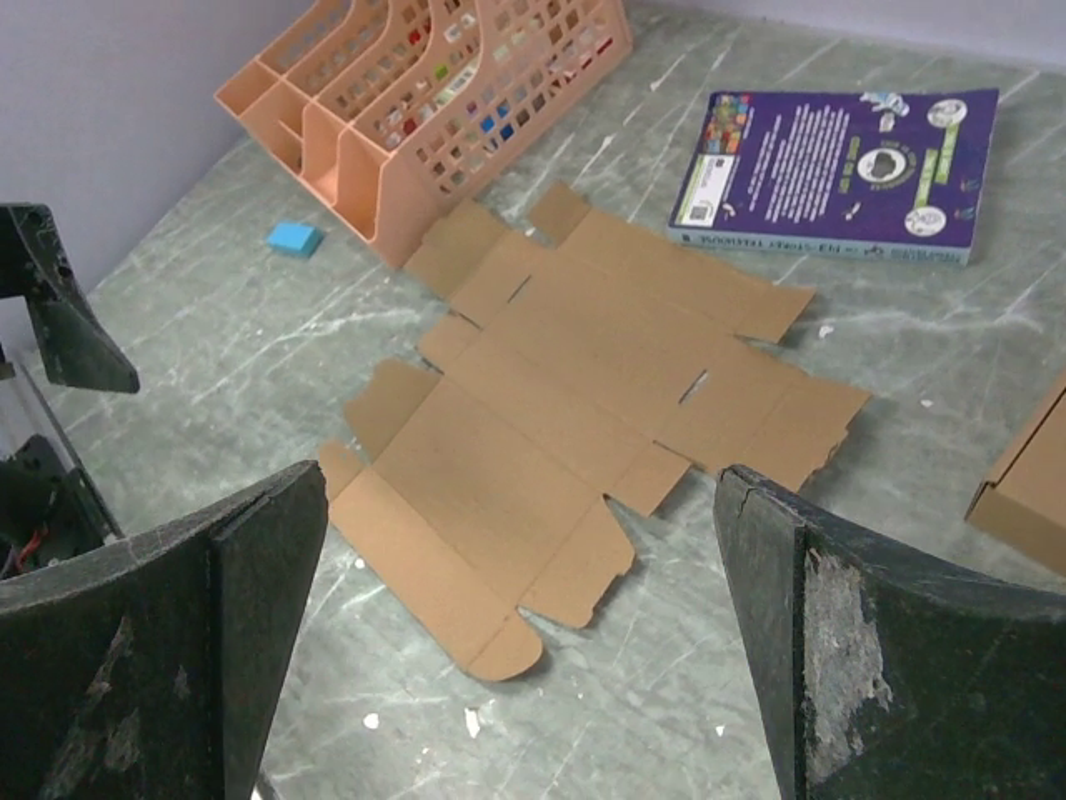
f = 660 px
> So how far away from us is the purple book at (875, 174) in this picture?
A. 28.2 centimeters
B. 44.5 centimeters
B
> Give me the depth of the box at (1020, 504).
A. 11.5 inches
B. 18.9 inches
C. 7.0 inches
A
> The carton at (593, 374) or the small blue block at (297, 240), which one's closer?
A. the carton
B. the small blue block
A
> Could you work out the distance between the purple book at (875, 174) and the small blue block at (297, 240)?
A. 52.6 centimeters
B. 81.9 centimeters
A
